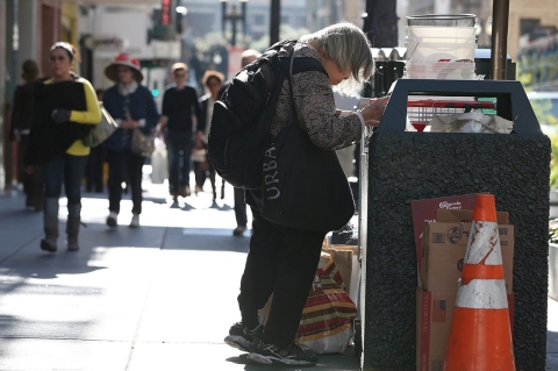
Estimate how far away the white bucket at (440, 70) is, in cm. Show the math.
Edges: (405, 70), (474, 70)
Actual span ≈ 34.2 cm
Span in pixels = 474 − 405 = 69 px
Focal length ≈ 2040 px
Depth = focal length × actual span ÷ span in pixels = 2040 × 34.2 ÷ 69 = 1011.1 cm
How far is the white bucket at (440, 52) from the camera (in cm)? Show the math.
Edges: (406, 52), (474, 52)
Actual span ≈ 36.0 cm
Span in pixels = 474 − 406 = 68 px
Depth = focal length × actual span ÷ span in pixels = 2040 × 36.0 ÷ 68 = 1080.0 cm
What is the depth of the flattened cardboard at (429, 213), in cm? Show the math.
Edges: (419, 200), (419, 266)
Actual span ≈ 28.0 cm
Span in pixels = 266 − 200 = 66 px
Depth = focal length × actual span ÷ span in pixels = 2040 × 28.0 ÷ 66 = 865.5 cm
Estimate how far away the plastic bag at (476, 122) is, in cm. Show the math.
Edges: (430, 121), (513, 122)
Actual span ≈ 35.5 cm
Span in pixels = √((513 − 430)² + (122 − 121)²) = 83 px
Depth = focal length × actual span ÷ span in pixels = 2040 × 35.5 ÷ 83 = 872.5 cm
